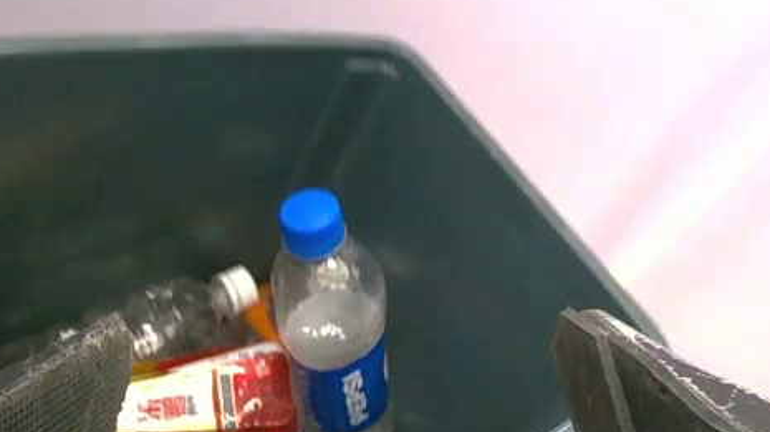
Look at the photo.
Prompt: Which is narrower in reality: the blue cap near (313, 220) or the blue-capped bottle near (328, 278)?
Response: The blue cap.

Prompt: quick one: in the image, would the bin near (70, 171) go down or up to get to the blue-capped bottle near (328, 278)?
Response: Down.

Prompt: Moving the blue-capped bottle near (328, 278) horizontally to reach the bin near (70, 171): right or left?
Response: Left.

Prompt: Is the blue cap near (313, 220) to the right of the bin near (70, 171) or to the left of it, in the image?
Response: Right.

